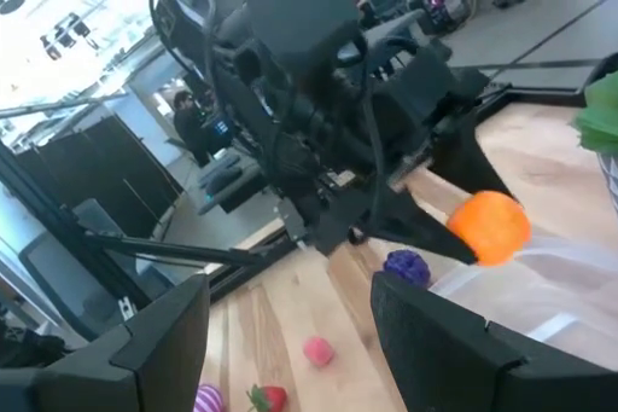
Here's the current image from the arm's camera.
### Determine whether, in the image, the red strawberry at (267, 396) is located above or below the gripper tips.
below

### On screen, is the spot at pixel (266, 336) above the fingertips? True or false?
false

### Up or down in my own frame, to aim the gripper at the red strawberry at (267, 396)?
down

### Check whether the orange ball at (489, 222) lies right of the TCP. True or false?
true

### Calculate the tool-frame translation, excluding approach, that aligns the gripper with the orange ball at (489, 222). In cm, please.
right by 14.9 centimeters, then down by 3.9 centimeters

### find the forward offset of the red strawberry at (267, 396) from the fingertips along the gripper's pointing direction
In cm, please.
22.5 centimeters

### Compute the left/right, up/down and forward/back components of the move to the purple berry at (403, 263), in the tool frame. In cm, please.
right by 15.1 centimeters, then down by 13.7 centimeters, then forward by 28.3 centimeters

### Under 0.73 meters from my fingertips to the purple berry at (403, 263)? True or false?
true

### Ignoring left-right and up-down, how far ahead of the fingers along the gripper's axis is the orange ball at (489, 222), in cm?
15.1 centimeters

